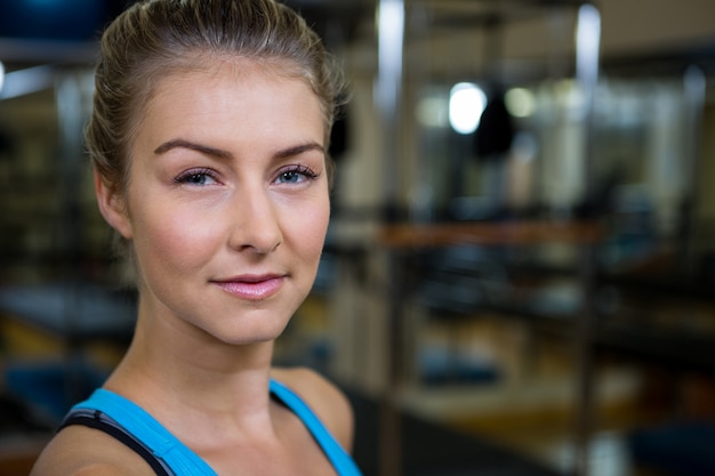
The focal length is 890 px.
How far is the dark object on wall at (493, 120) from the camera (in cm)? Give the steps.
Opposite edges: (502, 93), (478, 157)
True size ≈ 23.7 cm
Size in the image = √((502 - 478)² + (157 - 93)²) = 68 px
Depth = focal length × true size / size in the image = 890 × 23.7 / 68 = 310.2 cm
